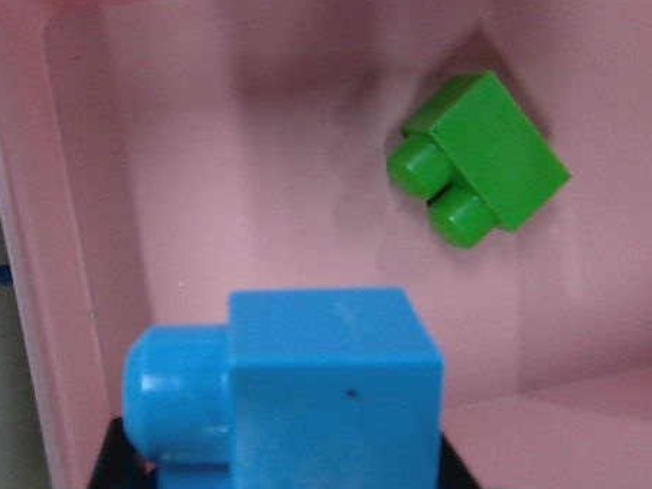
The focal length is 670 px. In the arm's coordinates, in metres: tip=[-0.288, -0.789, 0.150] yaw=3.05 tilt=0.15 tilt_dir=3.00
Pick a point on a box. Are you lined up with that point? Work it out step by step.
Box: at (201, 77)
Spot straight below the gripper: (280, 445)
Error right in the image ≈ 0.000 m
Error up in the image ≈ 0.098 m
Image right, in the arm's axes = (cos(yaw), sin(yaw)) = (cos(3.05), sin(3.05)) = (-0.996, 0.091)
Image up, in the arm's axes = (-sin(yaw), cos(yaw)) = (-0.091, -0.996)
Move = error right × image right + error up × image up = 0.000 × (-0.996, 0.091) + 0.098 × (-0.091, -0.996) = (-0.009, -0.098) m
New position = tip + move = (-0.288, -0.789) + (-0.009, -0.098) = (-0.297, -0.887) m
Distance to move = √((-0.009)² + (-0.098)²) = 0.098 m
Lined up (within 0.02 m)? 0.098 ≥ 0.02, so no
